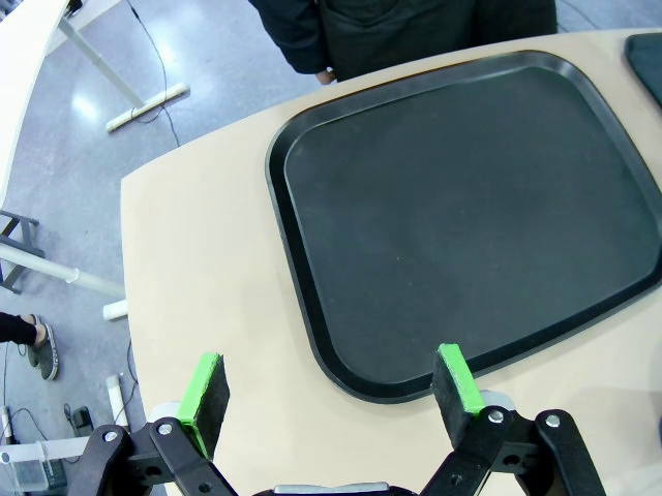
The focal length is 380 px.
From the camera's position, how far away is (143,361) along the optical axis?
307mm

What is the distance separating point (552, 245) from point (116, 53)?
259.4cm

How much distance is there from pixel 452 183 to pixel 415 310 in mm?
111

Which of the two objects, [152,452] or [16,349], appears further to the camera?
[16,349]

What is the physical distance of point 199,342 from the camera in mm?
302

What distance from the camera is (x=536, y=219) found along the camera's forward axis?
0.276 m

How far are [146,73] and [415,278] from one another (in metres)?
2.078

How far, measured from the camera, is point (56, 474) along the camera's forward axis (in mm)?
1093

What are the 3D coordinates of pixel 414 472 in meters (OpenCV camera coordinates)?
(0.062, 0.163, 0.242)

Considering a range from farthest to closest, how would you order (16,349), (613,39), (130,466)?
(16,349)
(613,39)
(130,466)

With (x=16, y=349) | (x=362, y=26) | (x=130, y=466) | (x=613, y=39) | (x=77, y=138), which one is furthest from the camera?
(x=77, y=138)

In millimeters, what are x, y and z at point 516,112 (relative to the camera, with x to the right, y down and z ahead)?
(176, -134, 307)

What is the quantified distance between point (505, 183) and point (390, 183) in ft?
0.325

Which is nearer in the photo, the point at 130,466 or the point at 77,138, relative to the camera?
the point at 130,466

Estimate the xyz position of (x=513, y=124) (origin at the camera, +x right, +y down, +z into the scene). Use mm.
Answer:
(169, -120, 304)

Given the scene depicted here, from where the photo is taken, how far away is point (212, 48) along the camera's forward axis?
1.665m

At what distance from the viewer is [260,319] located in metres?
0.298

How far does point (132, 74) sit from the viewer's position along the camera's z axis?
1763 mm

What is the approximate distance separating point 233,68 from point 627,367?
1812 millimetres

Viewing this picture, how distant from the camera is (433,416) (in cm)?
25.2

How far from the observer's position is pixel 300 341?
28.7cm

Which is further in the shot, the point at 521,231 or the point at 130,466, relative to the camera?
the point at 521,231

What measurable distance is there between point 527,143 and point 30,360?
202.6 centimetres
